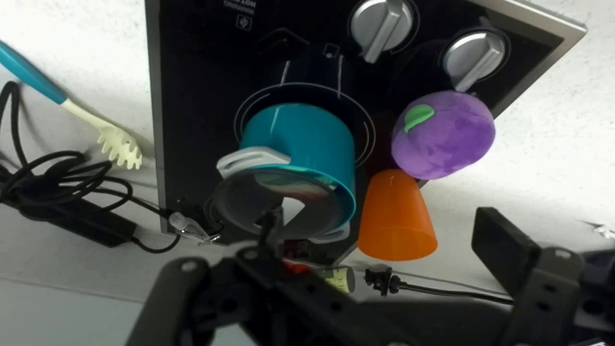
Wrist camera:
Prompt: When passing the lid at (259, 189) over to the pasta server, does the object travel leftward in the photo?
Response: Yes.

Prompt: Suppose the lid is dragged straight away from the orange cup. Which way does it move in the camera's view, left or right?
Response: Left.

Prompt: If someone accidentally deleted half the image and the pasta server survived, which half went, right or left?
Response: Right.

